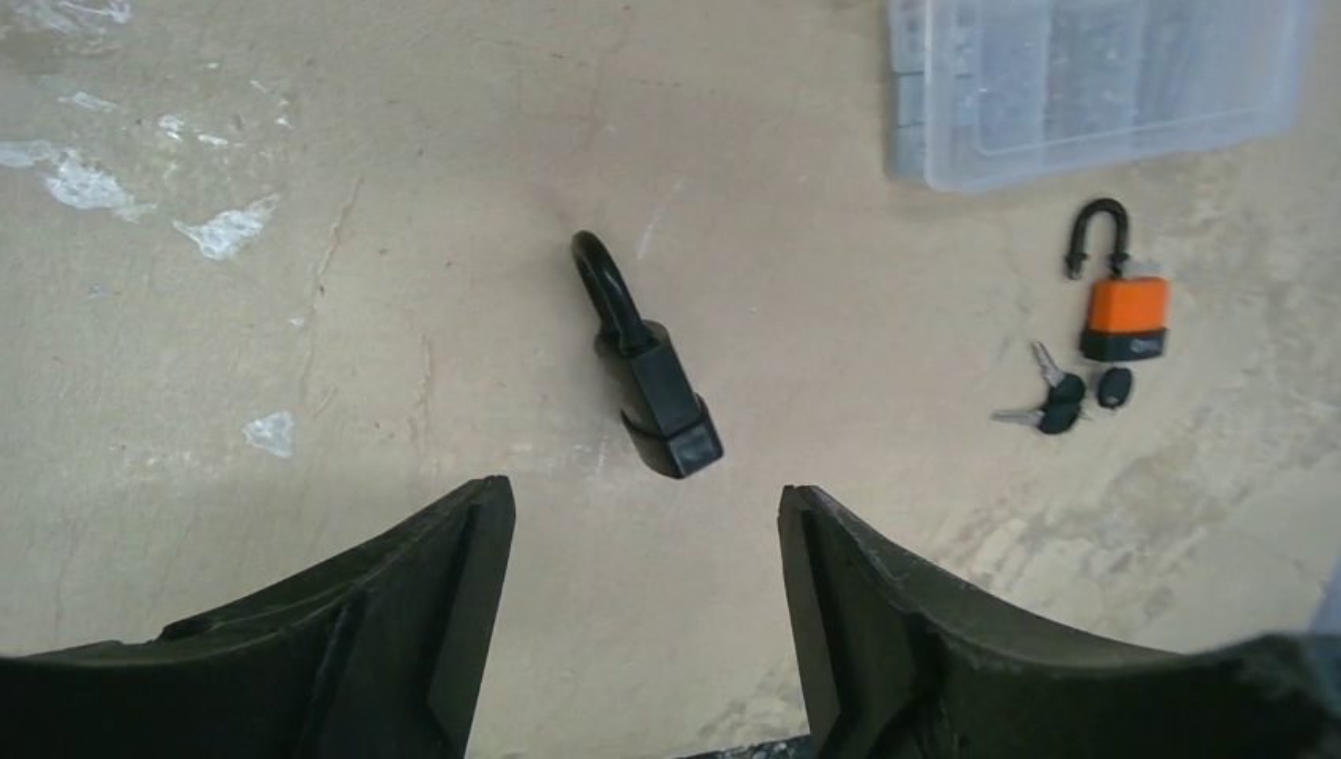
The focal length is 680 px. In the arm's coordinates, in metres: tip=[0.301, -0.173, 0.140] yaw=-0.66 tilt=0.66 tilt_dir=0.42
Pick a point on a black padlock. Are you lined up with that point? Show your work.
Black padlock: pixel (668, 419)
Spot straight below the gripper: (541, 363)
Offset right in the picture: about 0.033 m
Offset up in the picture: about -0.010 m
Picture right, in the arm's axes = (cos(yaw), sin(yaw)) = (cos(-0.66), sin(-0.66)) = (0.790, -0.613)
Picture up, in the arm's axes = (-sin(yaw), cos(yaw)) = (0.613, 0.790)
Move = offset right * picture right + offset up * picture up = 0.033 * (0.790, -0.613) + (-0.010) * (0.613, 0.790) = (0.020, -0.028) m
Target = tip + move = (0.301, -0.173) + (0.020, -0.028) = (0.321, -0.201) m
Distance to move = sqrt(0.020^2 + (-0.028)^2) = 0.034 m
Lined up (within 0.02 m)? 0.034 >= 0.02, so no
